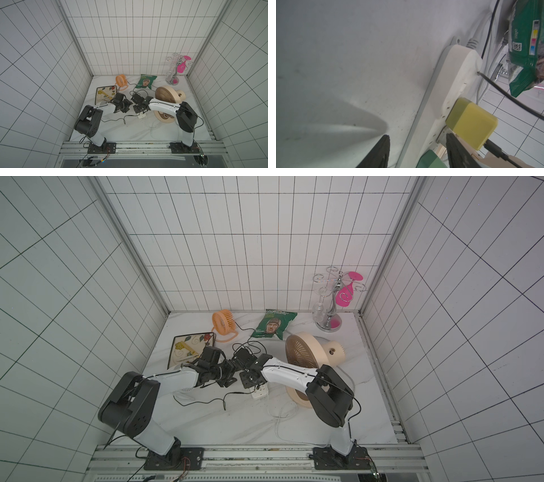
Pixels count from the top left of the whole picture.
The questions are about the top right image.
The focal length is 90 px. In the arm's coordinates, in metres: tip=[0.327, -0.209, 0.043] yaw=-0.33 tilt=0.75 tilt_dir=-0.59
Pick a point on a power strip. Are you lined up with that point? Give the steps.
Power strip: at (457, 69)
Going straight down, the gripper lands at: (399, 121)
Offset right in the image ≈ 0.058 m
Offset up in the image ≈ 0.052 m
Image right, in the arm's axes = (cos(yaw), sin(yaw)) = (cos(-0.33), sin(-0.33)) = (0.946, -0.324)
Image up, in the arm's axes = (-sin(yaw), cos(yaw)) = (0.324, 0.946)
Move = offset right · image right + offset up · image up = 0.058 · (0.946, -0.324) + 0.052 · (0.324, 0.946) = (0.072, 0.030) m
New position = tip + move = (0.327, -0.209) + (0.072, 0.030) = (0.399, -0.179) m
Distance to move = √(0.072² + 0.030²) = 0.078 m
Lined up (within 0.02 m)? 0.078 ≥ 0.02, so no
